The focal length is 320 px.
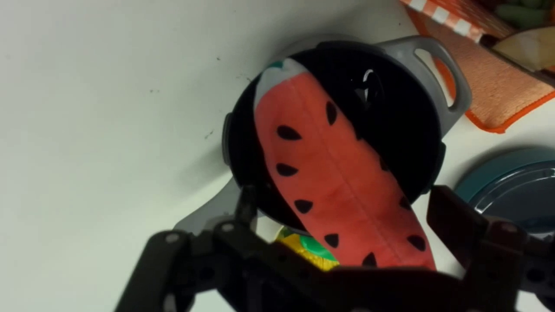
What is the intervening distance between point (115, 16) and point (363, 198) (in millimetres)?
213

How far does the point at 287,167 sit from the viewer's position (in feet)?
0.515

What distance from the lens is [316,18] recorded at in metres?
0.226

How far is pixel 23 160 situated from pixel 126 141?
0.100 m

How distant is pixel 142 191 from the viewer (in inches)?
11.81

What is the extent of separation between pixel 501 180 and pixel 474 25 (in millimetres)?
168

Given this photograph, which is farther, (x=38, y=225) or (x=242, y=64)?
(x=38, y=225)

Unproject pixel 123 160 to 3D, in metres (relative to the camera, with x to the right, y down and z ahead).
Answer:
(-0.138, 0.003, 0.285)

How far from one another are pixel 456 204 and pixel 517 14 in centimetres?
12.3

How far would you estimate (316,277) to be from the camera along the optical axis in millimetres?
84

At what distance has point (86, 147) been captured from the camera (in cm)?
28.0

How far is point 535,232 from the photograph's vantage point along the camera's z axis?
0.836 ft

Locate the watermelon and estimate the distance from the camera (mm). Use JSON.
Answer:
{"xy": [336, 173], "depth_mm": 153}

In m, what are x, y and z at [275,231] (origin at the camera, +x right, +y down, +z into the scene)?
(-0.002, 0.074, 0.317)

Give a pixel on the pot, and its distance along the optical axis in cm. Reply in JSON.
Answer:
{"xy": [407, 112], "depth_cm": 17.8}

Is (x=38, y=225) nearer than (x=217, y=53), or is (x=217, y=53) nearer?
(x=217, y=53)

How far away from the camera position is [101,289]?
36.6 cm

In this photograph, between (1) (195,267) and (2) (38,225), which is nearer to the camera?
(1) (195,267)

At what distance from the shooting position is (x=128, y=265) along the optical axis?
34.7 cm
